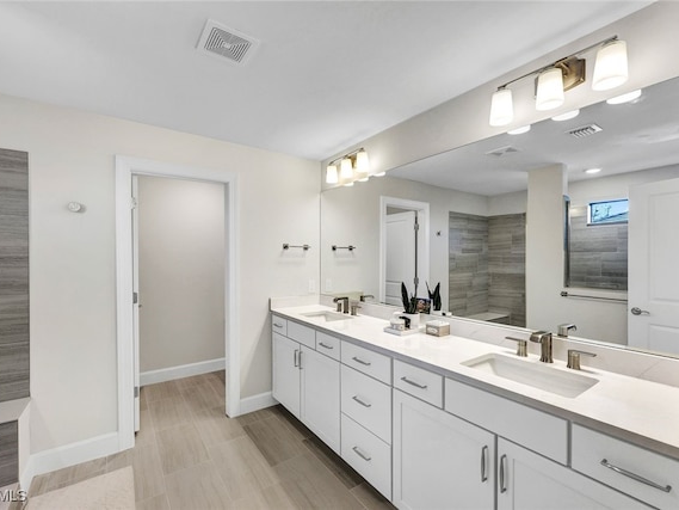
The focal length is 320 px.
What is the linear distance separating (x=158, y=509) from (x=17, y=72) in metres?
2.52

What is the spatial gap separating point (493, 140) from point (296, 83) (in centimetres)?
116

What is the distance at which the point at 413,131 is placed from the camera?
2299 mm

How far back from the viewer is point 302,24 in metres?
1.40

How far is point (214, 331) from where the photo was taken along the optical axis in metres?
3.88

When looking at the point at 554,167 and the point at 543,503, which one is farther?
the point at 554,167

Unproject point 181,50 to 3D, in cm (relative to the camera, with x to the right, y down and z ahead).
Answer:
(-77, -100, 155)

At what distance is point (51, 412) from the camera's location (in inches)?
80.3

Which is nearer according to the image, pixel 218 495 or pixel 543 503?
pixel 543 503

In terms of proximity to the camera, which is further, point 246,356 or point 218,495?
point 246,356

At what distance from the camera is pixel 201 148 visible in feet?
8.61

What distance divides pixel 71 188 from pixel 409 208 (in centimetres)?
237

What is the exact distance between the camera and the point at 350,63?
168 centimetres

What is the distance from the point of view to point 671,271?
4.43 feet

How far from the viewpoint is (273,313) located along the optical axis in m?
2.95

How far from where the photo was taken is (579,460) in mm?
1092

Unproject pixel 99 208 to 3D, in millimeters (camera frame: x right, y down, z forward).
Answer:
(-1677, -325, 2187)

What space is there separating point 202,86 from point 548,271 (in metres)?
2.18

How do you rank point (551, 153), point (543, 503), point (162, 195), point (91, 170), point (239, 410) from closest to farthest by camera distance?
point (543, 503), point (551, 153), point (91, 170), point (239, 410), point (162, 195)

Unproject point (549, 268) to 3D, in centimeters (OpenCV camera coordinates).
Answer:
(108, 7, 172)

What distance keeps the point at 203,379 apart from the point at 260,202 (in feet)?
7.16

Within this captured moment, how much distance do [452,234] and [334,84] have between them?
1.19 metres

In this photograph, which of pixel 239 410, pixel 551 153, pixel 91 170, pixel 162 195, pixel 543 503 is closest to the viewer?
pixel 543 503
